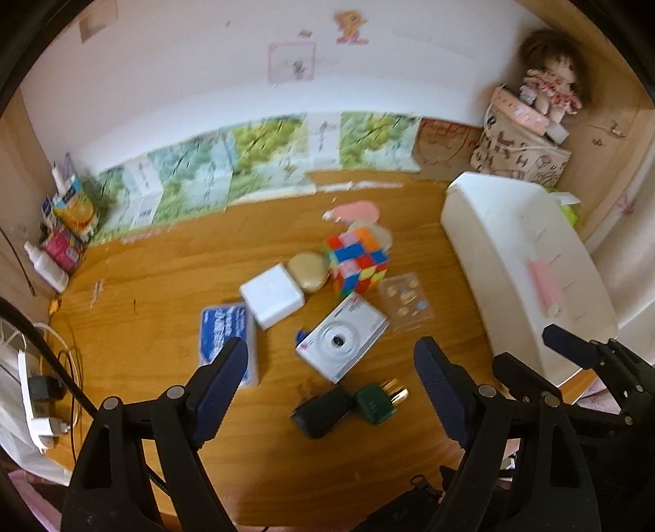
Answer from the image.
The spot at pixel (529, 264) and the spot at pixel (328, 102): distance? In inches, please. 17.4 in
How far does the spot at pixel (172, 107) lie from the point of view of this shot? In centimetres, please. 28.7 cm
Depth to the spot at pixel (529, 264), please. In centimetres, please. 33.4 cm
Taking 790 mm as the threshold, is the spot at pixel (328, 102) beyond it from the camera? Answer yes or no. no
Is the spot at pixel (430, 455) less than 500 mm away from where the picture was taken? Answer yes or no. yes
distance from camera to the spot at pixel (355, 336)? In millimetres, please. 253 mm
